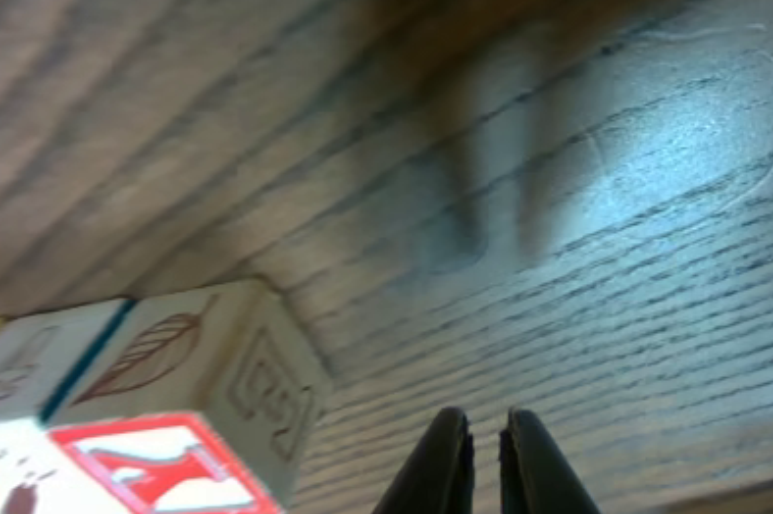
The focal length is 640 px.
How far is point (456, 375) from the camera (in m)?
0.128
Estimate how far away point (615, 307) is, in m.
0.114
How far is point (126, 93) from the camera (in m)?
0.097
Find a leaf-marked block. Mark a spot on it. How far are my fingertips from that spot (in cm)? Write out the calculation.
Where the fingertips would meet: pixel (481, 445), depth ≈ 9.5 cm
Leaf-marked block: pixel (185, 418), depth ≈ 9.5 cm
Forward = object depth - fingertip depth = 9.5 - 9.5 = 0.0 cm
Right of the fingertips ≈ -4.4 cm
Down from the fingertips ≈ -0.4 cm
Distance = sqrt(forward^2 + right^2 + down^2) = sqrt(0.0^2 + (-4.4)^2 + (-0.4)^2) = 4.4 cm
